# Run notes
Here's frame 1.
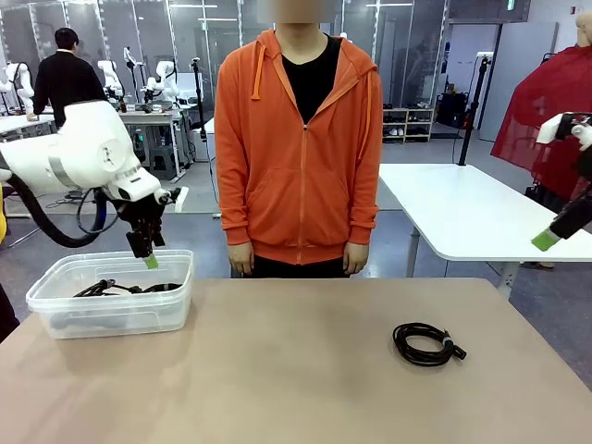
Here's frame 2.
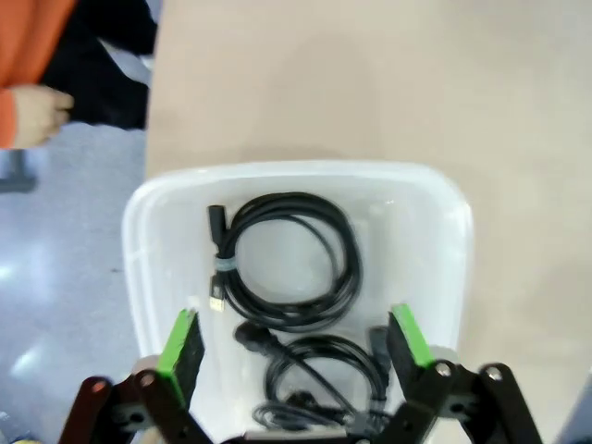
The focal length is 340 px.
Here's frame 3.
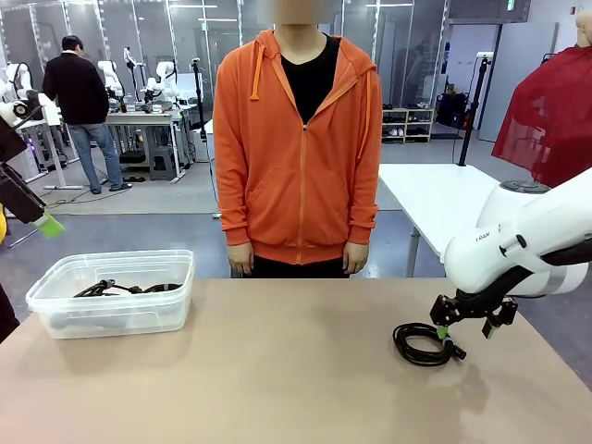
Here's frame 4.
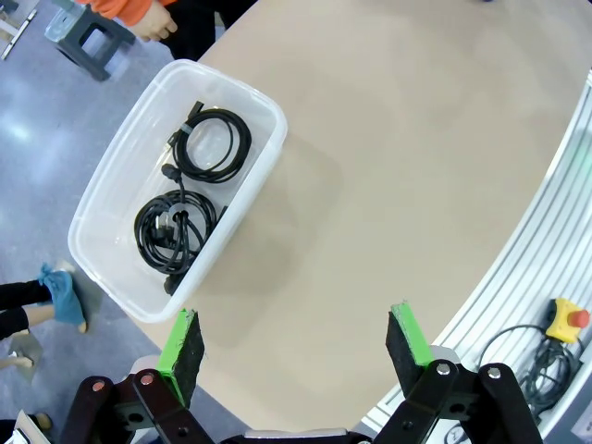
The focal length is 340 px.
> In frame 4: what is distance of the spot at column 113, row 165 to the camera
434 mm or so.
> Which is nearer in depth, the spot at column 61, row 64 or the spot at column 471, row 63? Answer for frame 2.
The spot at column 471, row 63.
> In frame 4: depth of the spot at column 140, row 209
Estimated at 517 mm.
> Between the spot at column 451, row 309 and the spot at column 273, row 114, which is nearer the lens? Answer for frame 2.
The spot at column 451, row 309 is in front.
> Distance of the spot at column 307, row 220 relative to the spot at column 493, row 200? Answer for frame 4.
Estimated: 294 mm.
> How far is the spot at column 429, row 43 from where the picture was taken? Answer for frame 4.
486 mm from the camera.
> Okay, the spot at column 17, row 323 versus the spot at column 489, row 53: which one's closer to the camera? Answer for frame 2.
I'd say the spot at column 489, row 53.
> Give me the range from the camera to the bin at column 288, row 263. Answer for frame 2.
Approximately 301 mm.
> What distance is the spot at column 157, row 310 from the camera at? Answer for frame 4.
I'd say 432 mm.
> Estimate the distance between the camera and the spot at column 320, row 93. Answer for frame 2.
Roughly 275 mm.
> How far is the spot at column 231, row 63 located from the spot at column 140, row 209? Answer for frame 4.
~295 mm
